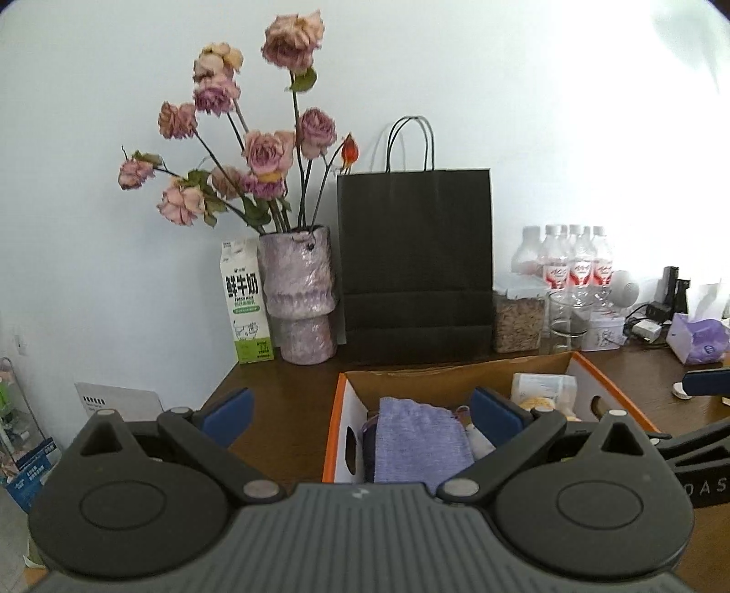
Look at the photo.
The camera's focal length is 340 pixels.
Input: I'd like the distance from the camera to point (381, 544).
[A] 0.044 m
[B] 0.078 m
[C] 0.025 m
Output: A
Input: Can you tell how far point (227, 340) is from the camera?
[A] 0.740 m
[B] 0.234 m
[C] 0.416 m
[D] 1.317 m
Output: A
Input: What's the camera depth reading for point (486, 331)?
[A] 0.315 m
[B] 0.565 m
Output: B
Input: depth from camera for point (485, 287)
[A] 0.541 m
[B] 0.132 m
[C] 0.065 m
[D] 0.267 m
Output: A
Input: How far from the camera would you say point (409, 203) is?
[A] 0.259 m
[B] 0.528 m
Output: B
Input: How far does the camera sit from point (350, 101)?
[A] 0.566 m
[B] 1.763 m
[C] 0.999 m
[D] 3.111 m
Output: A
